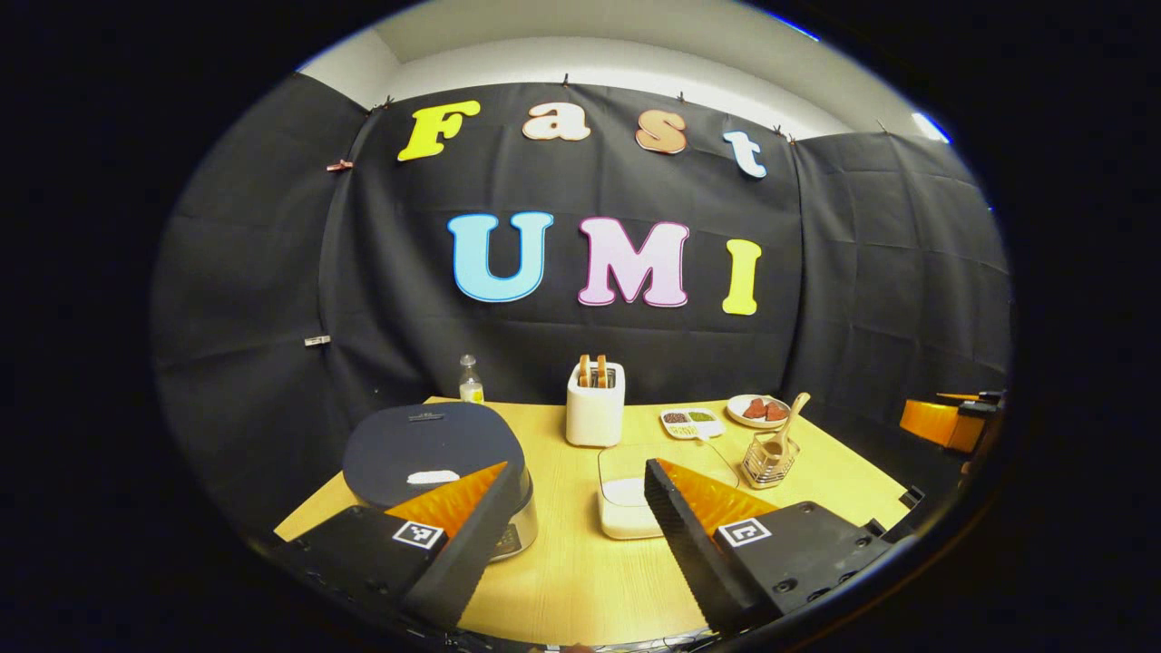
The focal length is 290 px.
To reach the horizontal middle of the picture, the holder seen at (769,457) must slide left.
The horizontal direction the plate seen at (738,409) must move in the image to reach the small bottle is left.
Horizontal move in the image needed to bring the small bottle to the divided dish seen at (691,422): right.
